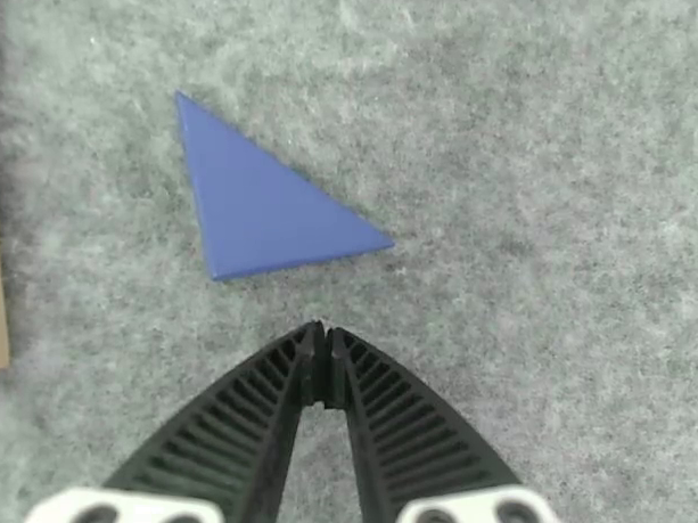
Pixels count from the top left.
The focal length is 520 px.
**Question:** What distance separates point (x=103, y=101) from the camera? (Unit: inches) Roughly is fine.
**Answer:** 5

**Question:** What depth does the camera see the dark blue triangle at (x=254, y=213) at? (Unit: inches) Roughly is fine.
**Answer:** 5

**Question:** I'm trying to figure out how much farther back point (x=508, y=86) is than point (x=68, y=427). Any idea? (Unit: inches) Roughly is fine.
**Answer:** 1

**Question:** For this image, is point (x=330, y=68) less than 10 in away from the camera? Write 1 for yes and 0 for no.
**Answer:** 1

